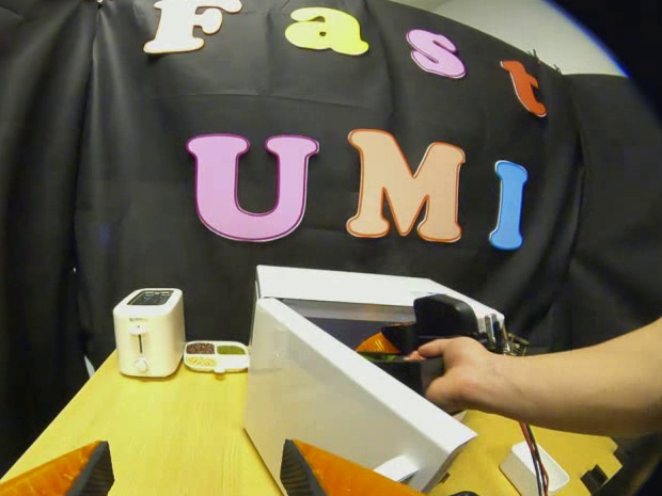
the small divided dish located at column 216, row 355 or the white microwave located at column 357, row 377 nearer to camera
Of the small divided dish located at column 216, row 355 and the white microwave located at column 357, row 377, the one in front from the camera's view is the white microwave.
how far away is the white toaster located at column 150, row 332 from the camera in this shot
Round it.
The camera sees the white toaster located at column 150, row 332 at a depth of 0.53 m.
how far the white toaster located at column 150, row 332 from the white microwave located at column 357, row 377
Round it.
Between the white toaster located at column 150, row 332 and the white microwave located at column 357, row 377, the distance is 0.45 m.
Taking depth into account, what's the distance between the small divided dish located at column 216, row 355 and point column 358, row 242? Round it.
The segment joining the small divided dish located at column 216, row 355 and point column 358, row 242 has a length of 0.46 m.
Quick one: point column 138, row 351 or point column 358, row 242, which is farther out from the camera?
Comparing point column 138, row 351 and point column 358, row 242, the more distant object is point column 358, row 242.
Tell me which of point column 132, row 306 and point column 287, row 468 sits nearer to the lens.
Between point column 132, row 306 and point column 287, row 468, the one that comes first in depth is point column 287, row 468.
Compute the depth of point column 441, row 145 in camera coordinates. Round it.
Seen from the camera, point column 441, row 145 lies at a depth of 0.88 m.
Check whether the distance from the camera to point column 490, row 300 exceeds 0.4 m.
yes
